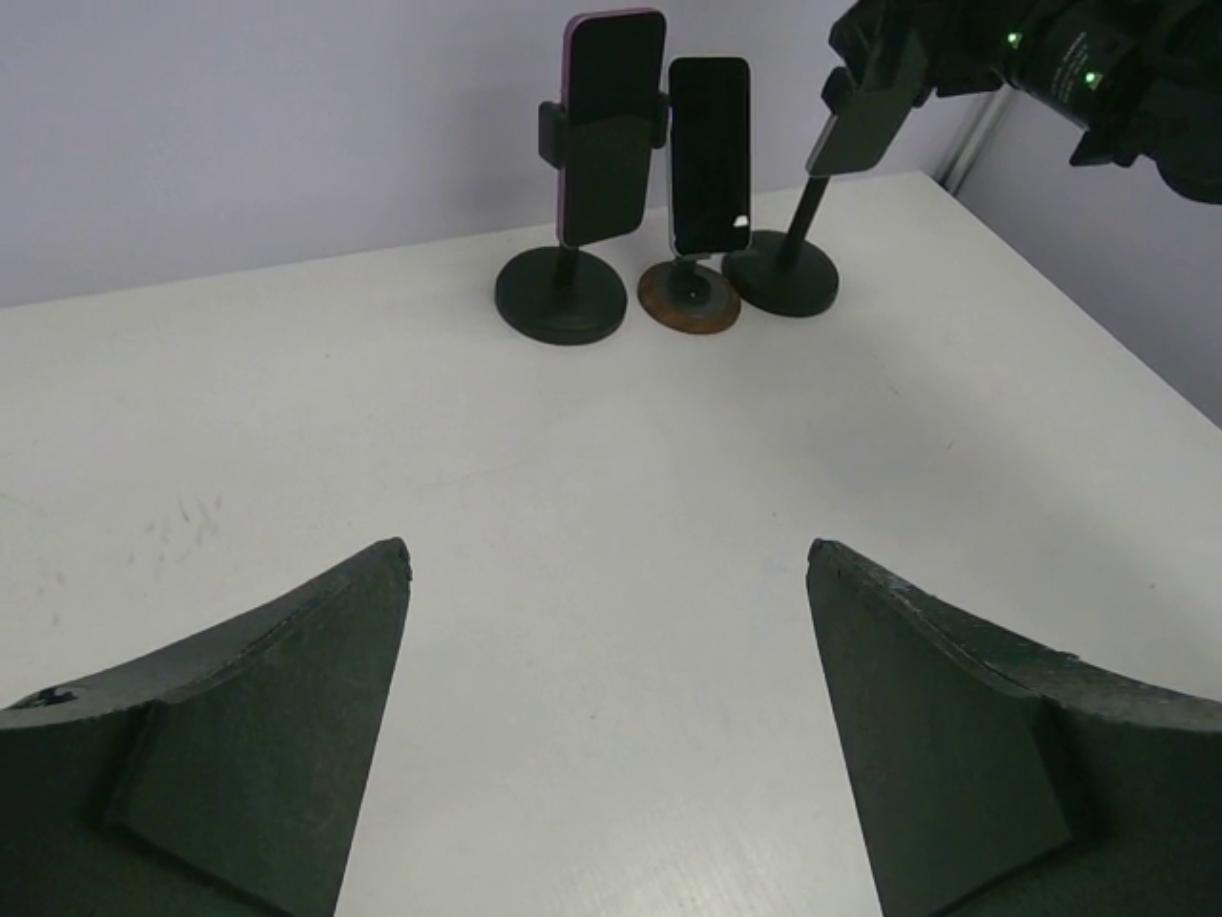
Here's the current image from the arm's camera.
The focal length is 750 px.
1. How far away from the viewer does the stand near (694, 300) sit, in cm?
The camera is 65.4 centimeters from the stand near (694, 300).
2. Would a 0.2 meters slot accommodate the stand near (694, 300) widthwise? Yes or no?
yes
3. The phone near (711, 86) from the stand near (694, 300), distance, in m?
Approximately 0.169 meters.
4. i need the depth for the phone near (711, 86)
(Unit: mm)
About 561 millimeters.
